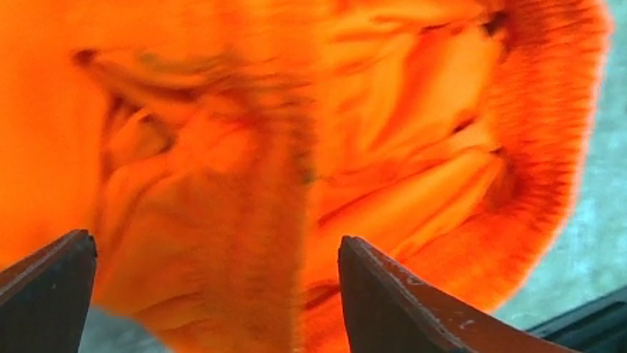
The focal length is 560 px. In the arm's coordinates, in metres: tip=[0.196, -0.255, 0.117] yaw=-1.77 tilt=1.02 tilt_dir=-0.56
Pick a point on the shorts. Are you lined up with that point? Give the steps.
Shorts: pixel (212, 120)
Spot straight below the gripper: (146, 234)
Error right in the picture ~ 0.016 m
Error up in the picture ~ 0.040 m
Picture right, in the arm's axes = (cos(yaw), sin(yaw)) = (cos(-1.77), sin(-1.77)) = (-0.198, -0.980)
Picture up, in the arm's axes = (-sin(yaw), cos(yaw)) = (0.980, -0.198)
Move = error right * picture right + error up * picture up = 0.016 * (-0.198, -0.980) + 0.040 * (0.980, -0.198) = (0.036, -0.024) m
New position = tip + move = (0.196, -0.255) + (0.036, -0.024) = (0.232, -0.279) m
Length of the move = sqrt(0.036**2 + (-0.024)**2) = 0.043 m
Lined up (within 0.02 m)? 0.043 >= 0.02, so no
